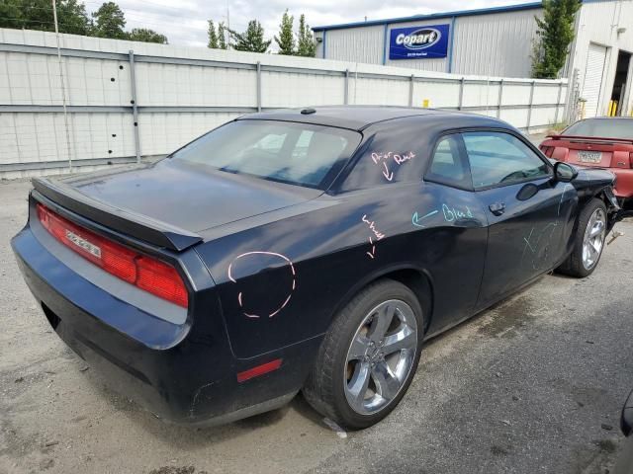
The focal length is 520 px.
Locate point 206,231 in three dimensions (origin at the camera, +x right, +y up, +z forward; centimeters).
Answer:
(-44, 2, 204)

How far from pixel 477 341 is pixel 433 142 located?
1.48 m

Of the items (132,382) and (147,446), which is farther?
(147,446)

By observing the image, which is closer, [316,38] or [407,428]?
[407,428]

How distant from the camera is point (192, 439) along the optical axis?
8.25 feet

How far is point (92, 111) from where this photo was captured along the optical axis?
9211 mm

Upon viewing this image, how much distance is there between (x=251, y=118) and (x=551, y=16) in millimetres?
24590

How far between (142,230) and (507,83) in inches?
805

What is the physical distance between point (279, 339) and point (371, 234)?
2.18 ft

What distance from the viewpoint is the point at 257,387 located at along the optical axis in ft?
6.95

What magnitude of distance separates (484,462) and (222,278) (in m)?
1.52

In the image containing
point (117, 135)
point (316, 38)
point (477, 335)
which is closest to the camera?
point (477, 335)

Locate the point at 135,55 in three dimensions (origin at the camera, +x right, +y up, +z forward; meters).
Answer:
(-3.35, 3.35, 9.51)

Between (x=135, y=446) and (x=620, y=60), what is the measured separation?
38.2m

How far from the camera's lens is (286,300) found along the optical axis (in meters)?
2.09

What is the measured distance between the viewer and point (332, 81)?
519 inches

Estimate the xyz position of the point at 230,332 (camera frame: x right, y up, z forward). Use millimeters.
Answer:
(-323, -360, 1944)

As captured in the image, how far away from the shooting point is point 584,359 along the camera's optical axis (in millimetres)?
3369

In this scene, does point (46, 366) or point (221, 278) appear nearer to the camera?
point (221, 278)

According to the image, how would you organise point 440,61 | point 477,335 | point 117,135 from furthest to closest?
point 440,61
point 117,135
point 477,335

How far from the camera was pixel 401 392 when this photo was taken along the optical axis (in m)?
2.75

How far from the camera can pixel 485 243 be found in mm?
3115

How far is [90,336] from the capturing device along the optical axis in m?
2.16
